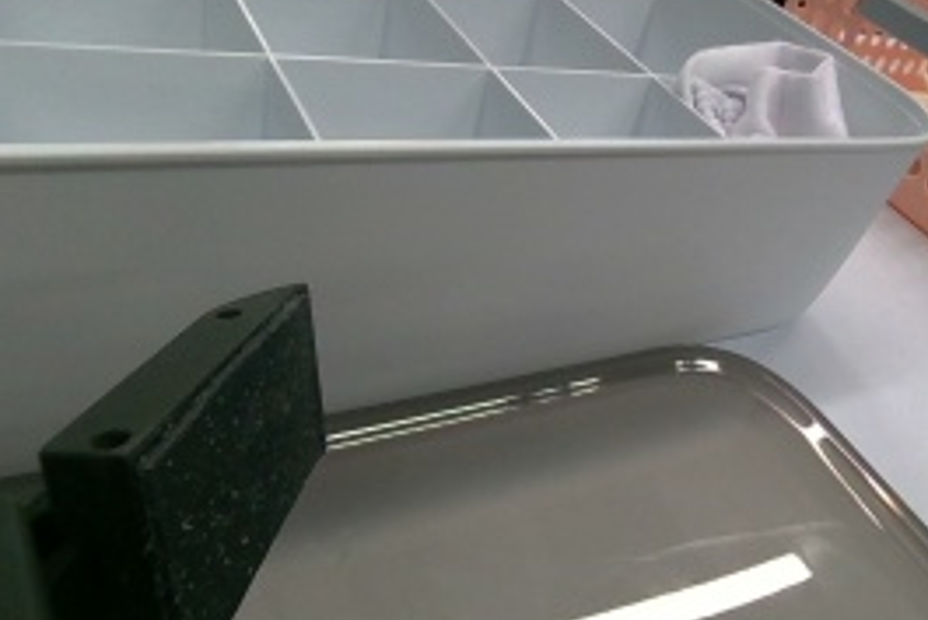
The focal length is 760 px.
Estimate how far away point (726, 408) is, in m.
0.217
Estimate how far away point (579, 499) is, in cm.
17.8
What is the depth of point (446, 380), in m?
0.185
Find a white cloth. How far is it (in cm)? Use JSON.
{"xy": [761, 89], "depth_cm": 24.9}
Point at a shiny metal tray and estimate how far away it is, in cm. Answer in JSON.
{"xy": [597, 548], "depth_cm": 17.0}
